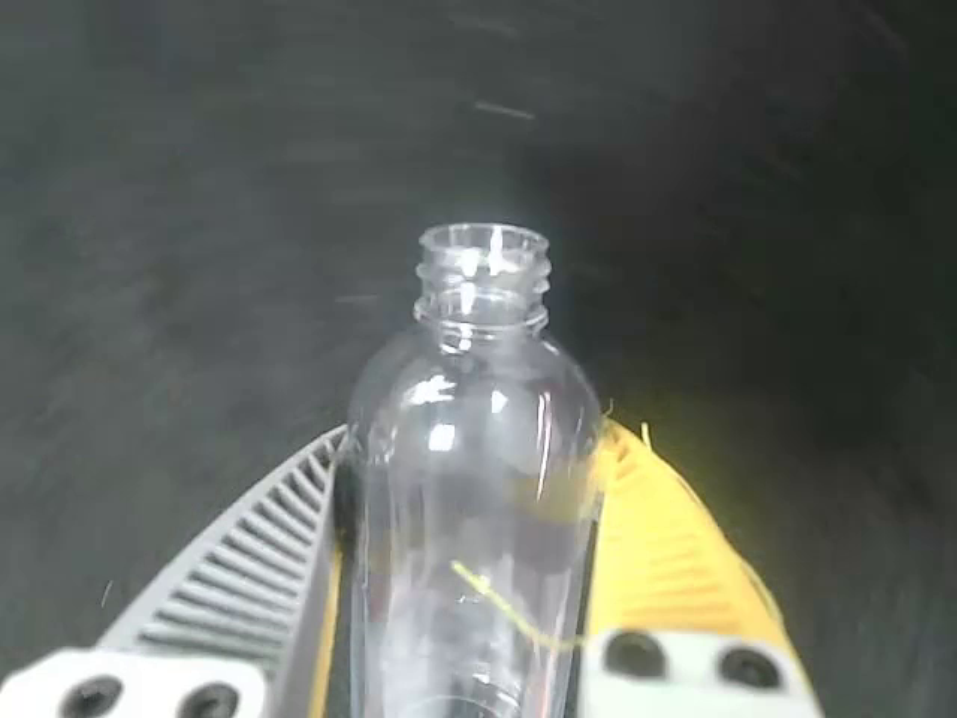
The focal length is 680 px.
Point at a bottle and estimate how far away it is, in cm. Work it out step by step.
Position in the image: (476, 418)
Edges: (352, 471), (588, 471)
Size in the image = 588 - 352 = 236 px
True size ~ 3.9 cm
Depth = focal length * true size / size in the image = 680 * 3.9 / 236 = 11.2 cm
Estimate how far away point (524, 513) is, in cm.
10.5
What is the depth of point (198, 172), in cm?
13.4
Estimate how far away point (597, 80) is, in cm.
12.1
